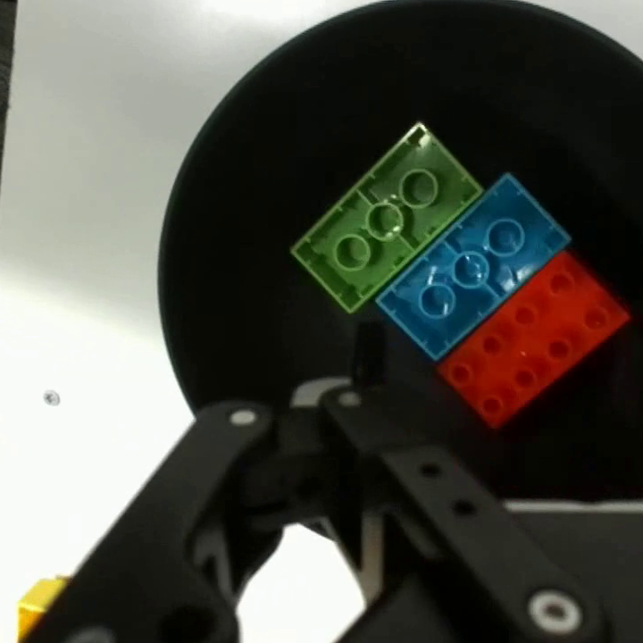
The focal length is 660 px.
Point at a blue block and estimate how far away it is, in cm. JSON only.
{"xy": [503, 239], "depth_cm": 21.3}
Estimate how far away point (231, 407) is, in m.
0.116
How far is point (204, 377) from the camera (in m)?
0.210
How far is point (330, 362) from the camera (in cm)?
25.9
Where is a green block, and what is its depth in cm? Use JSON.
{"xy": [415, 190], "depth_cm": 21.7}
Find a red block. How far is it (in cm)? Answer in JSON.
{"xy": [563, 313], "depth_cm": 21.0}
